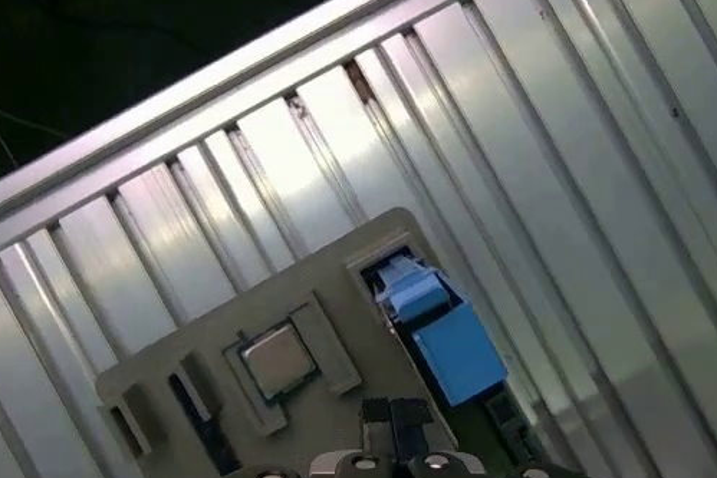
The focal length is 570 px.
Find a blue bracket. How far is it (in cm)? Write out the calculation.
Position in the image: (420, 299)
Opposite edges: (414, 342), (469, 303)
Size in pixels = sqrt((469 - 414)**2 + (342 - 303)**2) = 67 px
Real size ~ 2.1 cm
Depth = focal length * real size / size in pixels = 570 * 2.1 / 67 = 17.9 cm
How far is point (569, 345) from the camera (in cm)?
33.7
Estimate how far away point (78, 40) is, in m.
1.16
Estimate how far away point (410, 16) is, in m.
0.34
